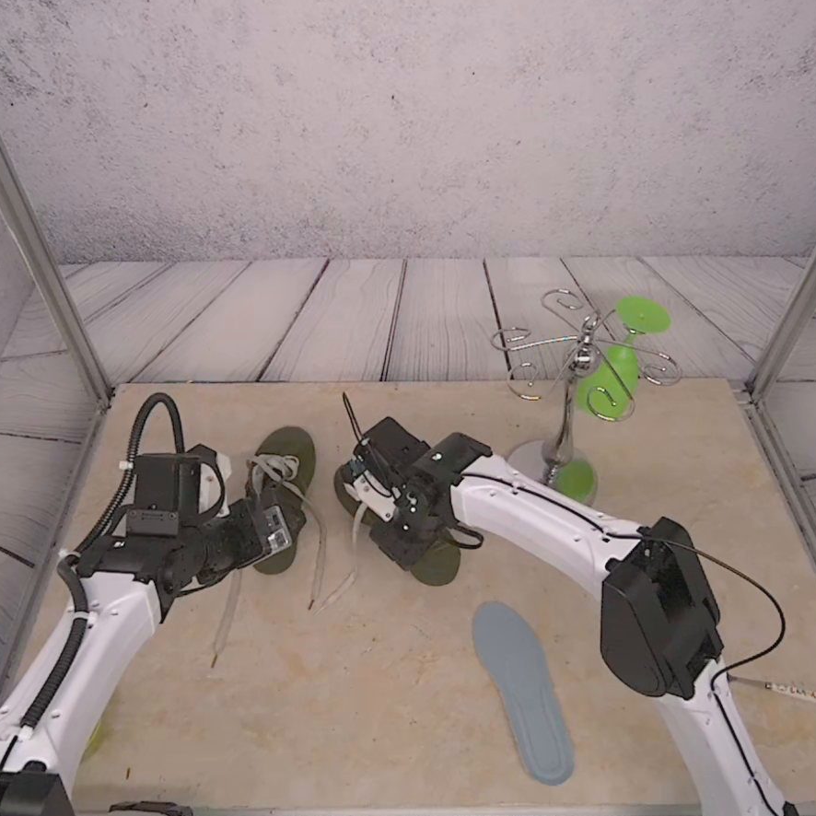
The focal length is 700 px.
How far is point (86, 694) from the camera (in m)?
0.474
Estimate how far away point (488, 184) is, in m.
0.992
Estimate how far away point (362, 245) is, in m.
1.065
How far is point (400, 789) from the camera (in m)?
0.816
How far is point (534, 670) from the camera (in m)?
0.907
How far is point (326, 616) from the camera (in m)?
0.959
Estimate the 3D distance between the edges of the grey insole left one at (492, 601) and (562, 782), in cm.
23.8
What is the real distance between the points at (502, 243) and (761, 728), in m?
0.746
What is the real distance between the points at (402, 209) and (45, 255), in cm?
53.9
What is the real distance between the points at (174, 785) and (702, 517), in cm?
81.7
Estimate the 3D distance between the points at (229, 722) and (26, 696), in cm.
43.9
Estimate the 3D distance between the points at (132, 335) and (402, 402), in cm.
47.7
